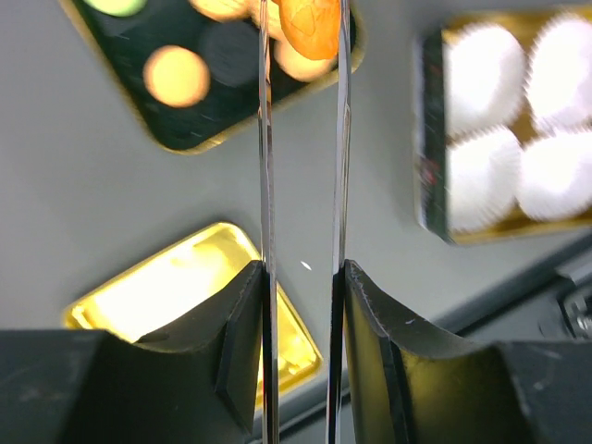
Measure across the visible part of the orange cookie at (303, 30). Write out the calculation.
True size ≈ 2.9 cm
Edge pixels: (283, 30), (339, 30)
Size in pixels = 339 − 283 = 56 px
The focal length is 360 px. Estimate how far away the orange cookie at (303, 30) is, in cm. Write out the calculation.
Depth = focal length × true size ÷ size in pixels = 360 × 2.9 ÷ 56 = 18.6 cm
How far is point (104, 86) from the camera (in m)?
0.277
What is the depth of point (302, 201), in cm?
31.7
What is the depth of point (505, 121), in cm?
29.7
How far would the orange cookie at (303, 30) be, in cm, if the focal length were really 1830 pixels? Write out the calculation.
Depth = focal length × true size ÷ size in pixels = 1830 × 2.9 ÷ 56 = 94.8 cm
